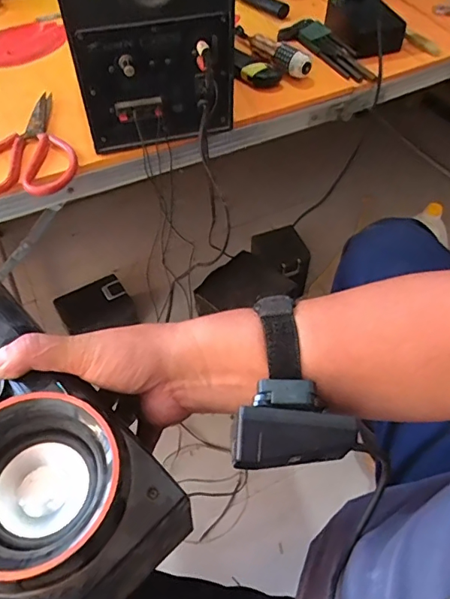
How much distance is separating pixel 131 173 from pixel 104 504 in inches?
15.28

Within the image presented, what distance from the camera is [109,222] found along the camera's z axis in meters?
1.13

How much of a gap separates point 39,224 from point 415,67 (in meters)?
0.55

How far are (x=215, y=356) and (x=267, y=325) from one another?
3.8cm

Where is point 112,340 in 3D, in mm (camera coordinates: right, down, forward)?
(-72, 26, 301)

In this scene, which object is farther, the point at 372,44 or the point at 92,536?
the point at 372,44

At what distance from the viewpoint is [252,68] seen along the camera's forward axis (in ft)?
2.07

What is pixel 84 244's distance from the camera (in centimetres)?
113.4

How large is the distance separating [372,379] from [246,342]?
0.08 metres

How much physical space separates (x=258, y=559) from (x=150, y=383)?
59.4 centimetres

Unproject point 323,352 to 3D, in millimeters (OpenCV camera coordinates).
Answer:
(60, 32, 288)

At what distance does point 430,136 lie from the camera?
137.5 centimetres

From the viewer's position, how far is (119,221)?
3.709 ft

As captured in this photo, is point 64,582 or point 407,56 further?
point 407,56

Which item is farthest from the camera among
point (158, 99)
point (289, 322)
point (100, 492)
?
point (158, 99)

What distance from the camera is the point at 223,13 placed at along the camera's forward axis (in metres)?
0.46

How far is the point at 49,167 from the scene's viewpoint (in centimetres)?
52.5

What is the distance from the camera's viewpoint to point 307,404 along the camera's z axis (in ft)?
0.89

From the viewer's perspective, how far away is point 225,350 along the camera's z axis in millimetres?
297

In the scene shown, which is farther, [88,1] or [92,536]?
[88,1]

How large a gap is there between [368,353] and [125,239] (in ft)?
3.04

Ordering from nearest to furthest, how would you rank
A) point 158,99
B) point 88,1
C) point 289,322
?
point 289,322 < point 88,1 < point 158,99

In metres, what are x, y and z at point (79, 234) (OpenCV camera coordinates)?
(-0.348, -0.155, 1.131)
